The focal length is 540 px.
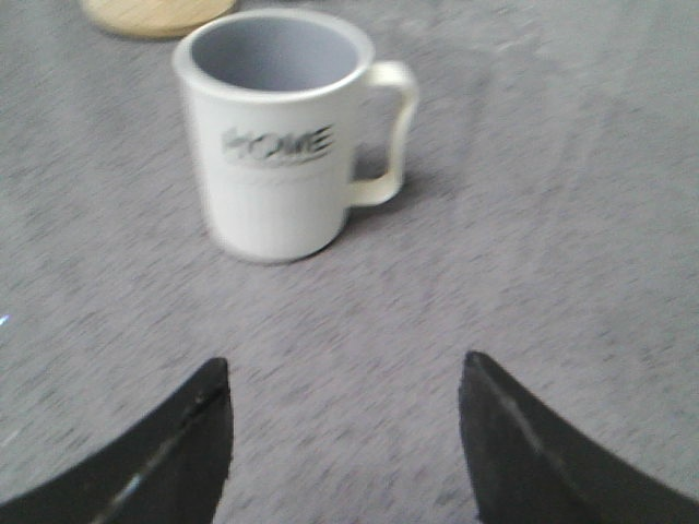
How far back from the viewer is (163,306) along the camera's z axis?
258 millimetres

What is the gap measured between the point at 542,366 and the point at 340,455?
10.2cm

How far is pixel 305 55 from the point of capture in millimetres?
272

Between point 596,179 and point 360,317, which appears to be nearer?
point 360,317

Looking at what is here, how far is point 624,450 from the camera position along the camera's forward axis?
22.1cm

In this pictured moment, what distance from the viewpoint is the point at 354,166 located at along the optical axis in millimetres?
344

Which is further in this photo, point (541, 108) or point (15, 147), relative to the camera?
point (541, 108)

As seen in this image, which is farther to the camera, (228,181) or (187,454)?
(228,181)

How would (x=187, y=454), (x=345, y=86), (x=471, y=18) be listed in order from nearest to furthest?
(x=187, y=454) → (x=345, y=86) → (x=471, y=18)

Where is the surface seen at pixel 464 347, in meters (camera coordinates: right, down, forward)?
(0.055, 0.046, 0.251)

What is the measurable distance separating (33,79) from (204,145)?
0.238 meters

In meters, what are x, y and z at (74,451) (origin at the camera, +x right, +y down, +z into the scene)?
(-0.104, 0.077, 0.208)

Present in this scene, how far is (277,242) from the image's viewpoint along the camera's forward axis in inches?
10.71

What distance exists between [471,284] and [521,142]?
0.143 metres

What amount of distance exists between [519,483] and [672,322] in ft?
0.752

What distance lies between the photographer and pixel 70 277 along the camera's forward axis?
0.267 metres

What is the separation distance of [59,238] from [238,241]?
0.315 feet

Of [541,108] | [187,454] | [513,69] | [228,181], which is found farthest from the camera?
[513,69]

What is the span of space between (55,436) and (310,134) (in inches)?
6.19

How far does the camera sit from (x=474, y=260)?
0.291 m

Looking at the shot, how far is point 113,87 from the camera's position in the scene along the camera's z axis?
391 mm

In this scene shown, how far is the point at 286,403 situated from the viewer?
8.91 inches

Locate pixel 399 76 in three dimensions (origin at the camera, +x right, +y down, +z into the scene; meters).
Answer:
(0.025, -0.081, 0.254)
